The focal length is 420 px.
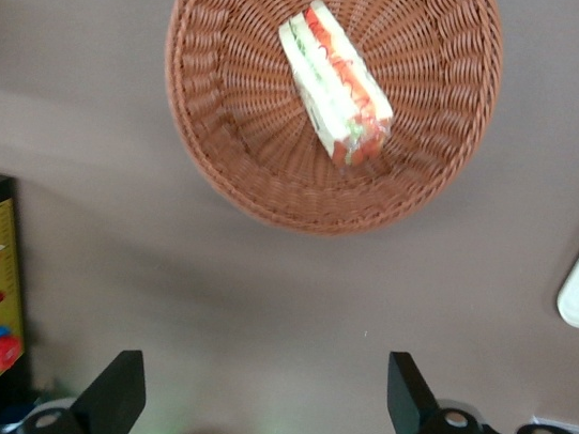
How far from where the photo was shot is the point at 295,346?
538 millimetres

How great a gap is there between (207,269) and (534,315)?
0.400 m

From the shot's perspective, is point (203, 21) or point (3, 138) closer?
point (203, 21)

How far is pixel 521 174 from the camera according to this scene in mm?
429

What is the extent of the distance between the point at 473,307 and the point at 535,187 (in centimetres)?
15.7

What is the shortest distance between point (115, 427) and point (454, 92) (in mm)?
378

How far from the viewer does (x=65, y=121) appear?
461 mm

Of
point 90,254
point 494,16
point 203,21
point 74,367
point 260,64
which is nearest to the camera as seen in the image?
point 494,16

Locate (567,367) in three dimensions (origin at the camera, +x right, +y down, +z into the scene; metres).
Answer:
(0.350, 0.189, 0.506)

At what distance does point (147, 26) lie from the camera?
16.42 inches

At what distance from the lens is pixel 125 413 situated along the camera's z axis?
0.440ft

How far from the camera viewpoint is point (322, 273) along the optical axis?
1.624ft

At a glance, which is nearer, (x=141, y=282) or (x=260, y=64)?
(x=260, y=64)

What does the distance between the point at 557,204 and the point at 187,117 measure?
0.392 meters

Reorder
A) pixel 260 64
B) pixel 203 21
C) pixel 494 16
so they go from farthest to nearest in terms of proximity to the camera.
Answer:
pixel 260 64, pixel 203 21, pixel 494 16

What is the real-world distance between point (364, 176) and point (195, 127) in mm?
177

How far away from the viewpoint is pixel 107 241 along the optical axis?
511mm

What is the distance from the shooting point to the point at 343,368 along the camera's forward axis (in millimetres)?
543

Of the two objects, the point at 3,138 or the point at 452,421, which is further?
the point at 3,138

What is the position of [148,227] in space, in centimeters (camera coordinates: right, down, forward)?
(-16.8, 1.2, 49.7)

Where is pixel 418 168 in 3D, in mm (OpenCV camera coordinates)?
(128, -48, 408)

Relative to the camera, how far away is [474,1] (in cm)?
33.7

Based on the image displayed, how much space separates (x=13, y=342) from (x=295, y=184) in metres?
0.400
